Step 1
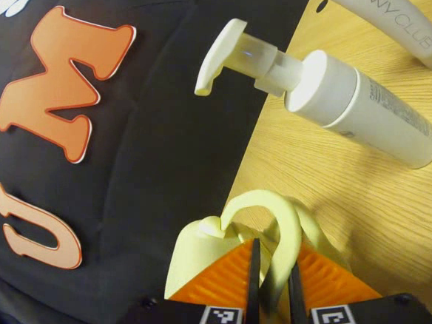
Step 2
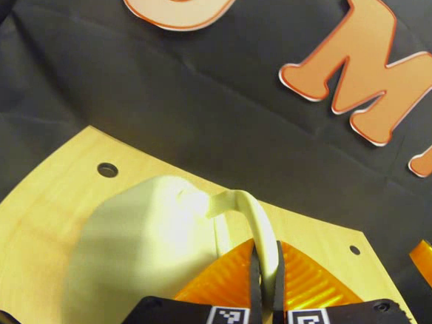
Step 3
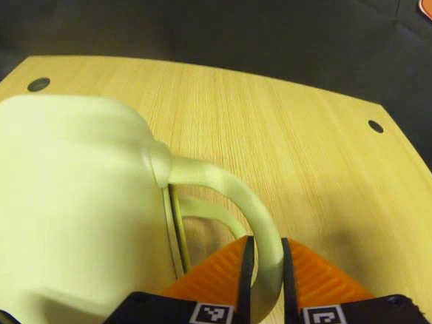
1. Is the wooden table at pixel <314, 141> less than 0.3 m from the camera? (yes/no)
No
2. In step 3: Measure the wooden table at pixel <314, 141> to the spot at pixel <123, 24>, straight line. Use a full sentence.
The actual distance between the wooden table at pixel <314, 141> and the spot at pixel <123, 24> is close to 0.535 m.
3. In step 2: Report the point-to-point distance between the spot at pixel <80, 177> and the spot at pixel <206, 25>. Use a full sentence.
Measured in 3D, the distance from the spot at pixel <80, 177> to the spot at pixel <206, 25> is 0.518 m.
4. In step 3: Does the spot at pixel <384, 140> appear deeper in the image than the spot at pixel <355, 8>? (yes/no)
Yes
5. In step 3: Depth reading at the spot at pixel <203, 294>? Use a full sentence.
The range from the camera to the spot at pixel <203, 294> is 0.087 m.
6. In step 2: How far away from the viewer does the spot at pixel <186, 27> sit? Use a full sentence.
Along the camera's viewing axis, the spot at pixel <186, 27> is 0.422 m out.
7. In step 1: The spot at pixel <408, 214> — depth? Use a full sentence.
The scene depth at the spot at pixel <408, 214> is 0.152 m.
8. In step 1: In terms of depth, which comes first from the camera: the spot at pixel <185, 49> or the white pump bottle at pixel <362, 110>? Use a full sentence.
Of the two, the spot at pixel <185, 49> and the white pump bottle at pixel <362, 110>, the one nearest the camera is the white pump bottle at pixel <362, 110>.
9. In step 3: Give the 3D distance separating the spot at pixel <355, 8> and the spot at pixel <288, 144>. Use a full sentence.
The straight-line distance between the spot at pixel <355, 8> and the spot at pixel <288, 144> is 0.399 m.
